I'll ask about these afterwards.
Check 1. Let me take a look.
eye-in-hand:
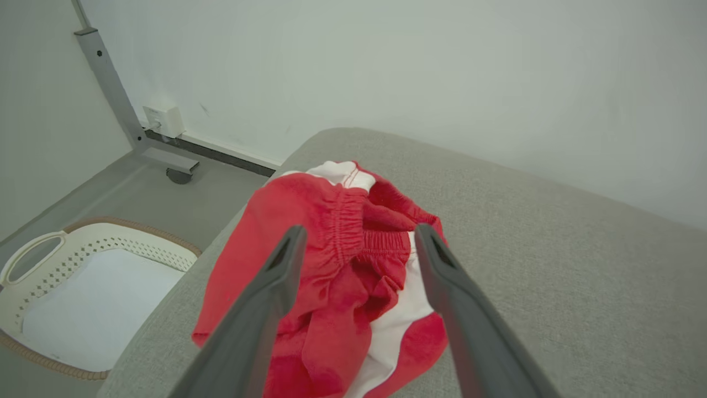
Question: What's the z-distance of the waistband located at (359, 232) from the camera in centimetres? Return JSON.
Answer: {"estimate_cm": 14.4}

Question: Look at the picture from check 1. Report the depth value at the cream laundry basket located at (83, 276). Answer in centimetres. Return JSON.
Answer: {"estimate_cm": 48.0}

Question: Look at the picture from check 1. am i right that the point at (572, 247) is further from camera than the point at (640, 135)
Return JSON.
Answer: {"estimate": false}

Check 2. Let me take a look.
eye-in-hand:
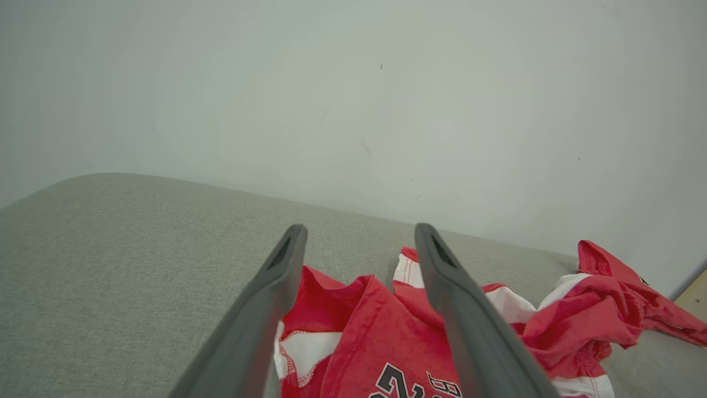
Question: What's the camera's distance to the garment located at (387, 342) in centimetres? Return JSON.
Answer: {"estimate_cm": 18.5}

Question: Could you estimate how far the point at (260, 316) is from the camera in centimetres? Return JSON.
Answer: {"estimate_cm": 6.7}

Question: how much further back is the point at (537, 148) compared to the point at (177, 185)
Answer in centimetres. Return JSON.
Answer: {"estimate_cm": 25.3}

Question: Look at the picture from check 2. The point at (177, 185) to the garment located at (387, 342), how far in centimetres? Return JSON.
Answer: {"estimate_cm": 36.9}

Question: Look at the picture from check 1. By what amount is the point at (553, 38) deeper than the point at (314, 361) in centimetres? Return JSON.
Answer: {"estimate_cm": 26.8}

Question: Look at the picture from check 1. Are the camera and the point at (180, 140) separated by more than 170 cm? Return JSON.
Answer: {"estimate": false}

